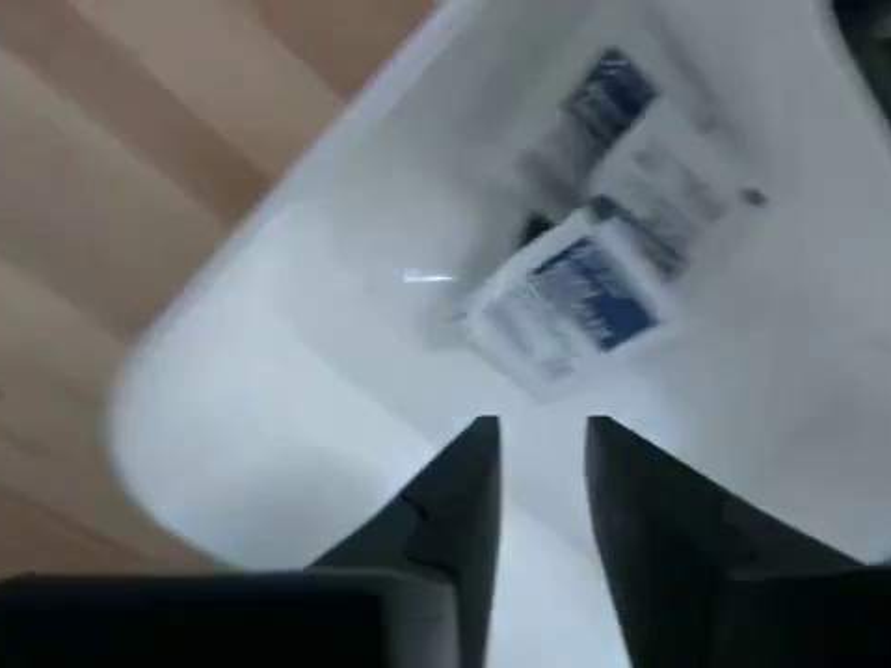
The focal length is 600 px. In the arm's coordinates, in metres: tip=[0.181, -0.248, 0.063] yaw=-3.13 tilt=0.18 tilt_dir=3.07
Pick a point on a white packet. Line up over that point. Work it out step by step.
White packet: pixel (566, 309)
Going straight down, the gripper lands at: (490, 316)
Error right in the image ≈ 0.022 m
Error up in the image ≈ 0.002 m
Image right, in the arm's axes = (cos(yaw), sin(yaw)) = (cos(-3.13), sin(-3.13)) = (-1.000, -0.012)
Image up, in the arm's axes = (-sin(yaw), cos(yaw)) = (0.012, -1.000)
Move = error right * image right + error up * image up = 0.022 * (-1.000, -0.012) + 0.002 * (0.012, -1.000) = (-0.022, -0.002) m
New position = tip + move = (0.181, -0.248) + (-0.022, -0.002) = (0.159, -0.250) m
Distance to move = sqrt((-0.022)^2 + (-0.002)^2) = 0.022 m
Already lined up (within 0.02 m)? 0.022 >= 0.02, so no
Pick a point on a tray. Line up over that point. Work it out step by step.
Tray: pixel (259, 447)
Going straight down, the gripper lands at: (490, 316)
Error right in the image ≈ -0.071 m
Error up in the image ≈ -0.043 m
Image right, in the arm's axes = (cos(yaw), sin(yaw)) = (cos(-3.13), sin(-3.13)) = (-1.000, -0.012)
Image up, in the arm's axes = (-sin(yaw), cos(yaw)) = (0.012, -1.000)
Move = error right * image right + error up * image up = -0.071 * (-1.000, -0.012) + (-0.043) * (0.012, -1.000) = (0.070, 0.044) m
New position = tip + move = (0.181, -0.248) + (0.070, 0.044) = (0.251, -0.204) m
Distance to move = sqrt(0.070^2 + 0.044^2) = 0.083 m
Already lined up (within 0.02 m)? 0.083 >= 0.02, so no
